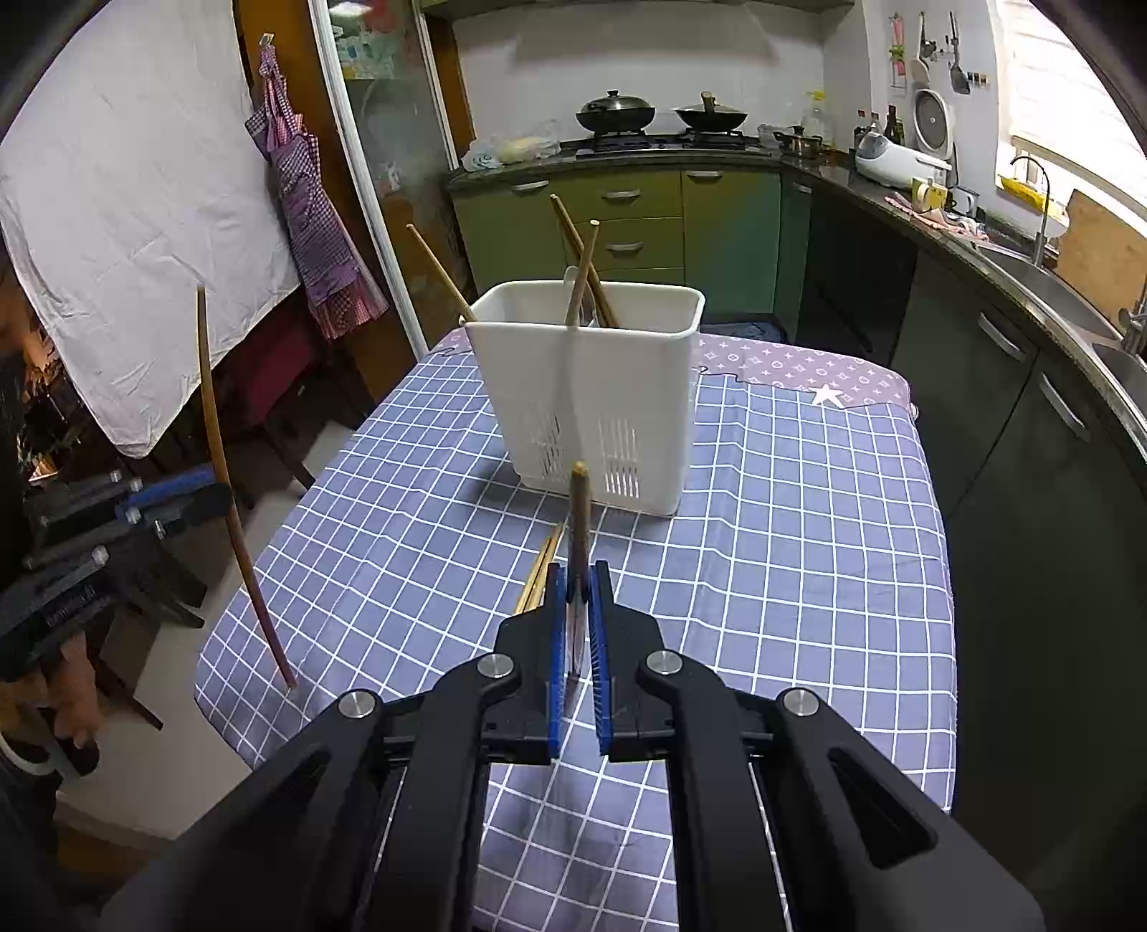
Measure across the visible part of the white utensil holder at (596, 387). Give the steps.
Physical size ≈ 13.8 cm
Edge pixels: (479, 370), (693, 405)
Apparent size = √((693 − 479)² + (405 − 370)²) = 217 px
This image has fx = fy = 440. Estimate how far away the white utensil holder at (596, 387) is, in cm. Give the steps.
Depth = focal length × physical size / apparent size = 440 × 13.8 / 217 = 28.0 cm
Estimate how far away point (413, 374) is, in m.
0.535
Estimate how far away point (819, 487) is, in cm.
32.4
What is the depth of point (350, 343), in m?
1.366
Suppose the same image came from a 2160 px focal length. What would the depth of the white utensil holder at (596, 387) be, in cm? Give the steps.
Depth = focal length × physical size / apparent size = 2160 × 13.8 / 217 = 137.4 cm
